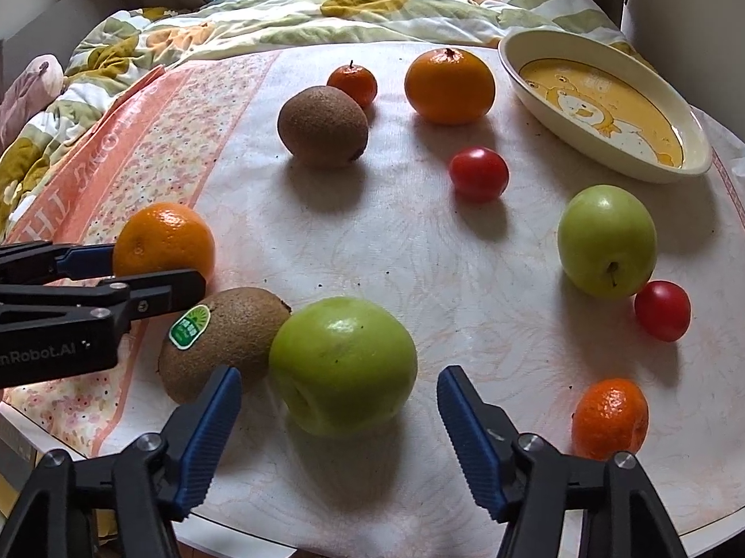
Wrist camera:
Question: Is the green apple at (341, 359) narrow enough to fit in the gripper, which opens to 3 cm? Yes or no?
Answer: No

Question: I need the image direction: is the yellow bowl at (596, 97) up or down from the green apple in this shot?
Answer: Up

Question: The kiwi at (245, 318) doesn't move. Which way, right or left, does the yellow bowl at (596, 97) need to travel in the image to reach it?
Answer: Left

Question: As the image shows it, is the yellow bowl at (596, 97) left or right of the green apple?
Answer: Right

Question: In camera depth, does carrying the green apple to the yellow bowl at (596, 97) take it farther from the lens or closer to the lens?
Answer: Farther

Question: With respect to the yellow bowl at (596, 97), does the kiwi appear down or up in the frame?
Answer: Down

Question: Judging by depth from the camera, is the kiwi closer or farther than the yellow bowl at (596, 97)?
Answer: Closer

